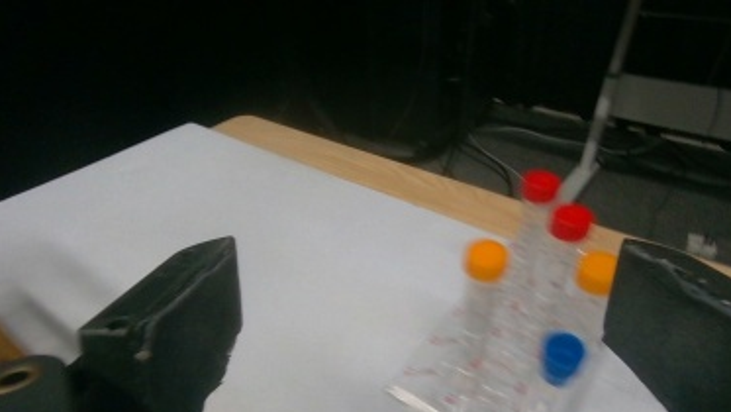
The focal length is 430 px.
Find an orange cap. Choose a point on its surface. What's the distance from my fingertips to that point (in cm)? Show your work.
Where the fingertips would meet: at (413, 259), depth ~ 11.2 cm
Orange cap: at (485, 263), depth ~ 20.2 cm
Ahead = object depth - fingertip depth = 20.2 - 11.2 = 9.0 cm
Right of the fingertips ~ 4.1 cm
Down from the fingertips ~ 0.7 cm
Distance = sqrt(ahead**2 + right**2 + down**2) = sqrt(9.0**2 + 4.1**2 + 0.7**2) = 9.9 cm
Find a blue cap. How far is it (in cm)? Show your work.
Pixel: (563, 348)
Opposite edges: (564, 332), (564, 383)
Span in pixels = 383 - 332 = 51 px
True span ~ 2.0 cm
Distance = focal length * true span / span in pixels = 430 * 2.0 / 51 = 16.9 cm
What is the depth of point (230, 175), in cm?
51.6
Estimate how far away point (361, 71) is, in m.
1.576
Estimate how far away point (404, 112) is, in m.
1.626
